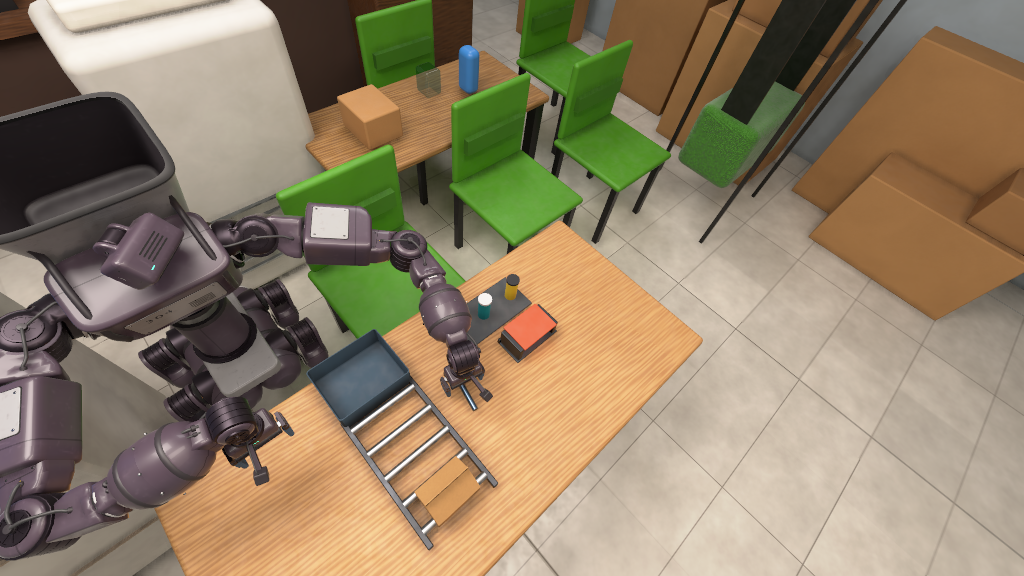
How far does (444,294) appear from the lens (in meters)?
1.13

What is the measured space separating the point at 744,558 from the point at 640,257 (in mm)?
1595

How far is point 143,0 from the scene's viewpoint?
133.2 centimetres

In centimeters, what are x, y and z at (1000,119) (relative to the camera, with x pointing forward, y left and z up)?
(224.1, -253.3, 87.4)

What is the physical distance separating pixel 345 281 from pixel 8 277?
6.180 ft

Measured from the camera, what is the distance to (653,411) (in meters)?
2.13

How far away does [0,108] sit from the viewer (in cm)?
187.4

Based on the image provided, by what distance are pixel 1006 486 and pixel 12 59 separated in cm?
489.7

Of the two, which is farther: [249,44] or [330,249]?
[249,44]

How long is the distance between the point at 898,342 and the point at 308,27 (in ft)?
12.77

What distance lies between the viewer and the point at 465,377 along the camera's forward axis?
3.774 ft

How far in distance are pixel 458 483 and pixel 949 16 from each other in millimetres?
3632

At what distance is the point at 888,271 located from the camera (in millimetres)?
2681

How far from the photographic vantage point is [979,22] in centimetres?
241.4

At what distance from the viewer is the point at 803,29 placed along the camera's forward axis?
6.213ft

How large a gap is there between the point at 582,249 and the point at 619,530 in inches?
47.15

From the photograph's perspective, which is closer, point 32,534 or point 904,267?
point 32,534

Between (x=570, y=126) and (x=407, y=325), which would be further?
(x=570, y=126)

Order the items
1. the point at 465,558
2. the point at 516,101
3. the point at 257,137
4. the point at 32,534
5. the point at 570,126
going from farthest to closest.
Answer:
the point at 570,126 > the point at 516,101 > the point at 257,137 > the point at 465,558 > the point at 32,534

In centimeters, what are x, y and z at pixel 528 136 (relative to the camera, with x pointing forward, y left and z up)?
(248.3, -9.5, 87.1)

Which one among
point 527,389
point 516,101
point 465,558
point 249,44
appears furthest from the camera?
point 516,101

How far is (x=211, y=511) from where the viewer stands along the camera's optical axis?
1.05m

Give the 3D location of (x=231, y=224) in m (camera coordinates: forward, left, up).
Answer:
(1.063, 0.690, 0.156)
